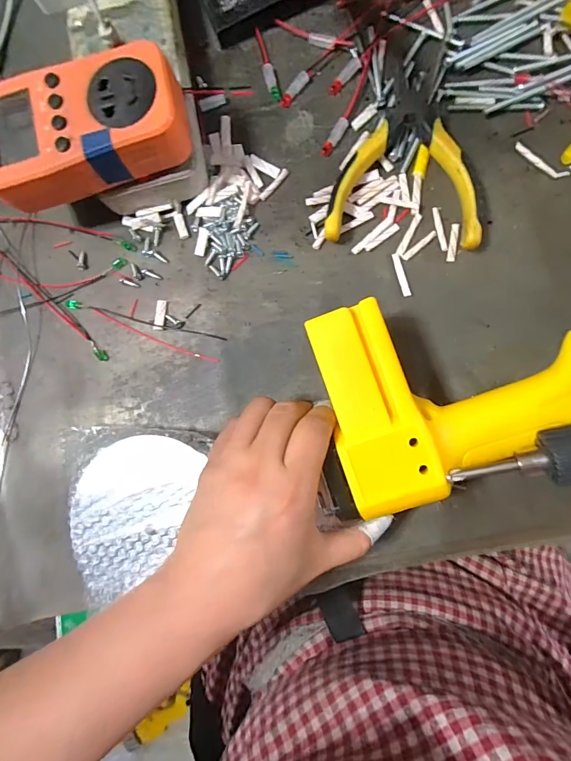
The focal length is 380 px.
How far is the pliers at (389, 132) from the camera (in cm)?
25.4
